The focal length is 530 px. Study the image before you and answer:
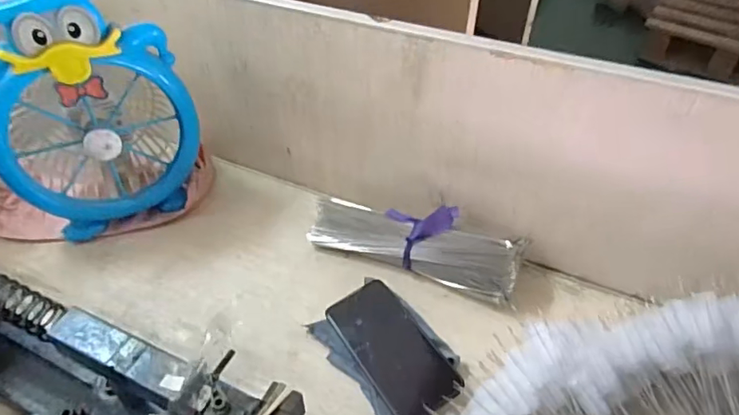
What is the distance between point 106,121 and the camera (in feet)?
2.11

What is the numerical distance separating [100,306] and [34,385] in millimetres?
120

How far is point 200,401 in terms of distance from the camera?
379 millimetres

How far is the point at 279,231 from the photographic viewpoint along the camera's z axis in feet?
2.34

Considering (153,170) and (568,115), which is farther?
(153,170)

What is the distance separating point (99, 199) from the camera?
2.355 feet

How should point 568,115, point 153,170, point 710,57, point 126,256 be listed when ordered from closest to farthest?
point 568,115, point 126,256, point 153,170, point 710,57

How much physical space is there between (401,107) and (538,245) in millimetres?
235

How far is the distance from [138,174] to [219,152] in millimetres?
116

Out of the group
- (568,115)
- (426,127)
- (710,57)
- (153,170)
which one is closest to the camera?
(568,115)

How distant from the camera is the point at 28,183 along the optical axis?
0.63m

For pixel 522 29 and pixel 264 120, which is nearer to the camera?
pixel 264 120

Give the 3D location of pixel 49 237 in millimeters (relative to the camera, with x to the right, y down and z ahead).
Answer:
(-425, 40, 703)

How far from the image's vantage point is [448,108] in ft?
1.92

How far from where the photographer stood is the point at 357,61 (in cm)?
60.5

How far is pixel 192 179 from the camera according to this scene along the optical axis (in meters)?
0.74

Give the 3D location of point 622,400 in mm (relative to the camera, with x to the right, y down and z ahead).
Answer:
(235, 179, 491)

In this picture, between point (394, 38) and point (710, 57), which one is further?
point (710, 57)

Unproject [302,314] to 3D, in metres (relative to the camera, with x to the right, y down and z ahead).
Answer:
(-0.078, 0.124, 0.618)

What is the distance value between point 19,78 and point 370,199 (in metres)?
0.43

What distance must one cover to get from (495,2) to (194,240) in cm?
215.8

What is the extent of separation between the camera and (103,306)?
2.024 feet

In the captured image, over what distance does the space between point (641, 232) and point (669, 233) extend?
2.7cm
